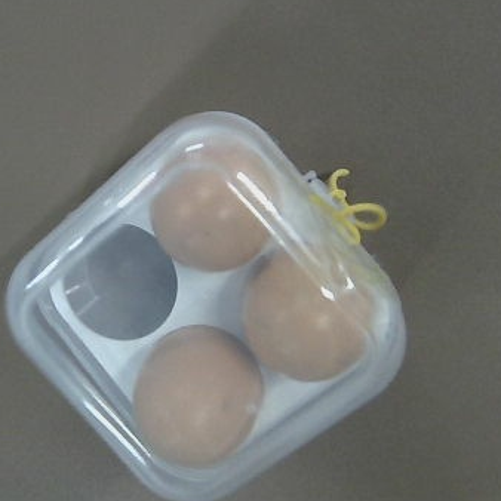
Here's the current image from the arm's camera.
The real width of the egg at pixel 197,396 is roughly 4.0 centimetres.
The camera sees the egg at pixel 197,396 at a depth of 21.7 centimetres.
